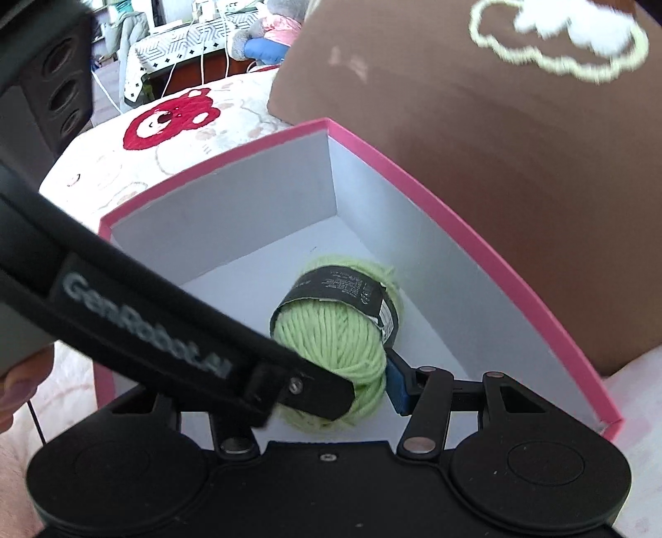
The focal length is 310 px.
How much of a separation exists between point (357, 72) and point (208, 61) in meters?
0.94

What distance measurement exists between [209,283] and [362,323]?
0.686 feet

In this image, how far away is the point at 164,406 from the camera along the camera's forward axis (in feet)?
0.22

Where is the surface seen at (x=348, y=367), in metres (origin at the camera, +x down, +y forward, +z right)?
(0.032, 0.120, 0.008)

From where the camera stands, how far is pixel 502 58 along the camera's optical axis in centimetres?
17.3

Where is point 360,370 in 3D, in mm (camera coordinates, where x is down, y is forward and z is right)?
(33, 121, 13)

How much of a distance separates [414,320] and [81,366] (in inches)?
12.94

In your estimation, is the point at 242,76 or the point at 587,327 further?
the point at 242,76

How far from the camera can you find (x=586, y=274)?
0.18m

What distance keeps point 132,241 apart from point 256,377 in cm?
21.9

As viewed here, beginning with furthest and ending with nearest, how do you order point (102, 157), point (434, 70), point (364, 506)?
point (102, 157) > point (434, 70) > point (364, 506)

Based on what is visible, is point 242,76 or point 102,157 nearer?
point 102,157

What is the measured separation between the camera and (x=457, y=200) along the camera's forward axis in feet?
0.90

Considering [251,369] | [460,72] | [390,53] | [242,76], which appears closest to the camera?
[251,369]

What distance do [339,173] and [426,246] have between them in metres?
0.12

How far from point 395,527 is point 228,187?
0.833ft

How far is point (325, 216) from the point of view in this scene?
12.57 inches

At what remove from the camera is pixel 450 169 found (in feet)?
0.88

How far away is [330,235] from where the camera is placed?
30.7 cm

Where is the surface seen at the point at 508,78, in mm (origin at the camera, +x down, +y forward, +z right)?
(-171, 176, 147)

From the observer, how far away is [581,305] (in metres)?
0.19

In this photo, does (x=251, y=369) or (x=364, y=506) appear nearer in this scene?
(x=364, y=506)

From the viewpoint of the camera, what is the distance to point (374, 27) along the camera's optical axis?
284 millimetres
